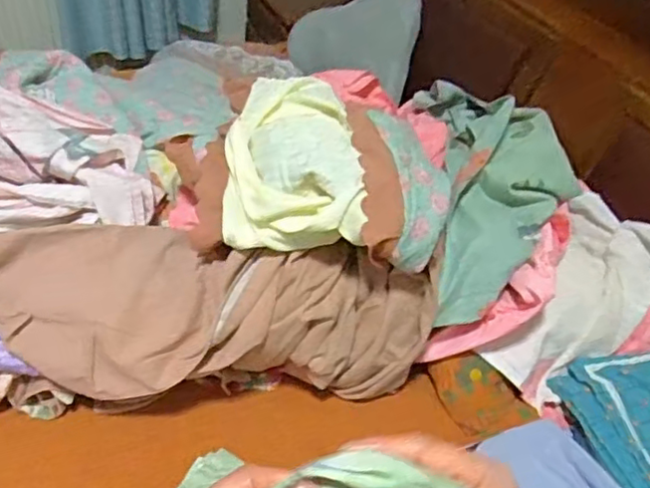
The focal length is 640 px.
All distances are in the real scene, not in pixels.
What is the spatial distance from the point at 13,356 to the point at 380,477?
78.5 centimetres

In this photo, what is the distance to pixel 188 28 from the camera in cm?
196.3

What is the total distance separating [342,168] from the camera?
2.797 ft

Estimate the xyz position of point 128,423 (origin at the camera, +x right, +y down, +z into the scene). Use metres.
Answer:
(-0.317, 0.289, 0.964)

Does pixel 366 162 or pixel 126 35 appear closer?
pixel 366 162

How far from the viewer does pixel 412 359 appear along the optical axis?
998 millimetres

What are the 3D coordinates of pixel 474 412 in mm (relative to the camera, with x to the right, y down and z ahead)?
(230, 271, 1009)

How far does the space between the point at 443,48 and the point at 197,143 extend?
715 millimetres

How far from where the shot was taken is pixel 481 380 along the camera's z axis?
1025 millimetres

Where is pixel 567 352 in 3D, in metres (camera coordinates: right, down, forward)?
(0.379, 0.179, 1.048)

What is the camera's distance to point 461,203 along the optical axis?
1018 mm

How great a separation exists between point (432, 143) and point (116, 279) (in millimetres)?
566

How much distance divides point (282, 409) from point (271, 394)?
1.22 inches

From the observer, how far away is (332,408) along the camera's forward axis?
41.02 inches

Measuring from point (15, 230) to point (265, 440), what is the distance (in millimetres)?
505

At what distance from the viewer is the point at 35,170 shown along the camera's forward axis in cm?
95.0

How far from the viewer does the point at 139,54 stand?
1.862 meters

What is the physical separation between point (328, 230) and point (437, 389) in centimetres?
36.9

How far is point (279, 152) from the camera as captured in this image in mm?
876
